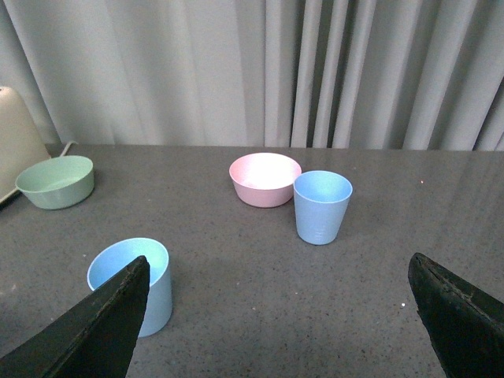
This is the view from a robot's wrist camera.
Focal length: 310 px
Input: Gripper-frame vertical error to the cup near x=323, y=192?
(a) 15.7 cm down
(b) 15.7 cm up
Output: (a)
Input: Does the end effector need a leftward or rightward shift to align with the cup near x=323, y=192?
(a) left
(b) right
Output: (b)
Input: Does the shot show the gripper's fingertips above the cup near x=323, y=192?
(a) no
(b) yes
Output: (a)
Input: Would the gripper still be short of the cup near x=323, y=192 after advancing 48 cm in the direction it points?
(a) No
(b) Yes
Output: (a)
